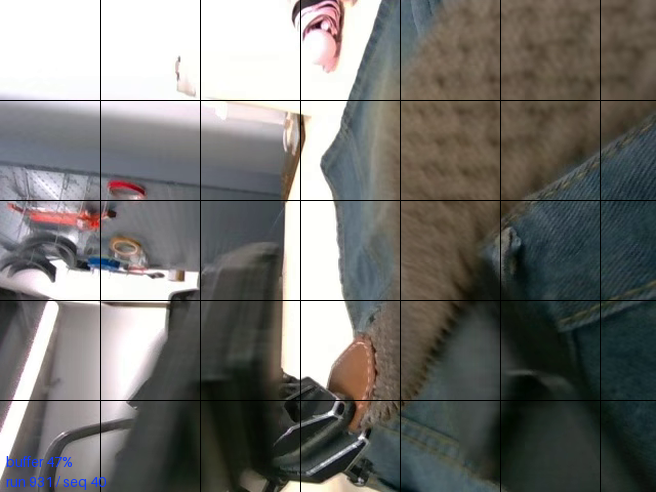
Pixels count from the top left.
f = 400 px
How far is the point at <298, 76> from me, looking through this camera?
It's about 614 mm away.

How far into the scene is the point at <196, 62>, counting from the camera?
Its depth is about 582 mm.

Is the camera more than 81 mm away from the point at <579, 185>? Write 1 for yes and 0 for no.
1

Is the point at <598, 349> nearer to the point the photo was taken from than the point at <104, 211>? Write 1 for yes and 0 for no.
1

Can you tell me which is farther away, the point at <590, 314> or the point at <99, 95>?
the point at <99, 95>

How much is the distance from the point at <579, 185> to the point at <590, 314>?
Straight line: 44 mm.

